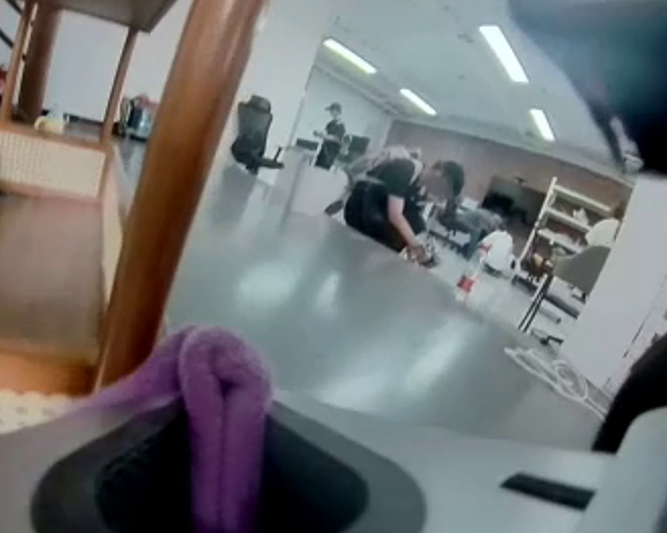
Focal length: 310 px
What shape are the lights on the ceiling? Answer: Long, thin rectangles
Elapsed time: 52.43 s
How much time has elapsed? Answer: The elapsed time is 52.43 seconds.
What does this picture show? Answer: It shows a tilted view of an office or workshop-like room, with wooden furniture close by on the left and people farther back.
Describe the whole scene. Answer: The camera is tilted and looks across a shiny grey surface into a bright room with white walls. A purple fabric item hangs over a dark opening in the foreground, next to a brown wooden post. Farther back, someone in dark clothes bends forward, with chairs and a shelving unit nearby.
How far back from the lens is the person @ (393, 196)? Answer: 1.99 m
